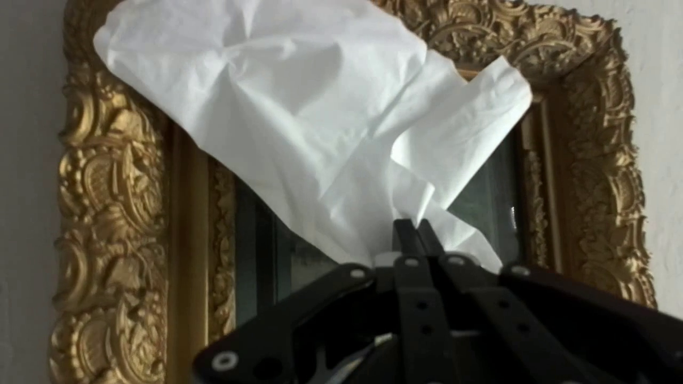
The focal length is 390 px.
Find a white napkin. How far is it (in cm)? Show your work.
Position in the image: (304, 88)
Opposite edges: (138, 91), (488, 156)
Span in pixels = √((488 − 138)² + (156 − 91)²) = 356 px
True span ≈ 14.5 cm
Depth = focal length × true span / span in pixels = 390 × 14.5 / 356 = 15.9 cm
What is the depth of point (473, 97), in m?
0.166
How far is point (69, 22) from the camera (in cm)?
15.0
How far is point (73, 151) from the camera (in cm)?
14.2
